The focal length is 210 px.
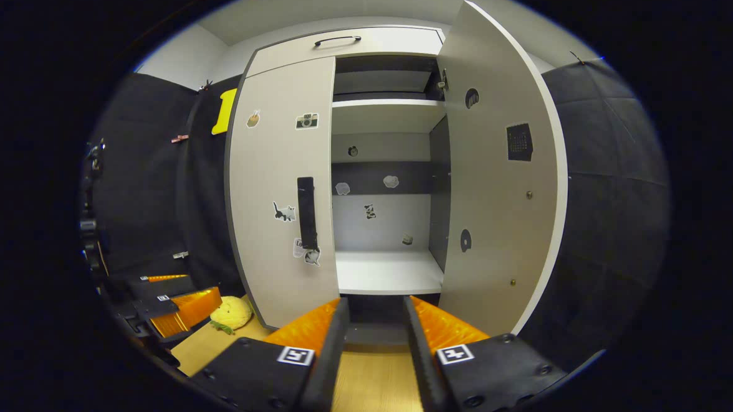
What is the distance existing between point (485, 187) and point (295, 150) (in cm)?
31.4

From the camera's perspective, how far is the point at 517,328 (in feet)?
0.365

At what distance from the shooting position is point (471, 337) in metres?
0.071

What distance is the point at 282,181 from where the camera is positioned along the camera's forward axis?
341 mm

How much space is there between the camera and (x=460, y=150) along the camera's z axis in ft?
0.966

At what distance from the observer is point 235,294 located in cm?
84.5

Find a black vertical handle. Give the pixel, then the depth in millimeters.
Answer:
[306,213], 326 millimeters

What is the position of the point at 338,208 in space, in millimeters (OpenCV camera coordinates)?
(-91, 8, 650)

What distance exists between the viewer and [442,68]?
306 mm

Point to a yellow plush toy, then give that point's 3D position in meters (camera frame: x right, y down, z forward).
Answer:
[232, 312], at (-0.466, 0.410, 0.470)

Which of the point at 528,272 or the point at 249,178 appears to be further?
the point at 249,178

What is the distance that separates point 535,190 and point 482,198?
0.109 meters

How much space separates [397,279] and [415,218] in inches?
10.41

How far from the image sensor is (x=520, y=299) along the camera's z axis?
12.1 centimetres

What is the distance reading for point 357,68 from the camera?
440 millimetres

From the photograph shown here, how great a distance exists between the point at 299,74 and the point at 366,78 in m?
0.296

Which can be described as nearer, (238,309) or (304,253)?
(304,253)

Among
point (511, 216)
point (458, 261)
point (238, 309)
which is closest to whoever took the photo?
point (511, 216)

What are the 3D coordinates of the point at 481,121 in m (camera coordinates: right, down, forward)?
(0.150, -0.128, 0.208)
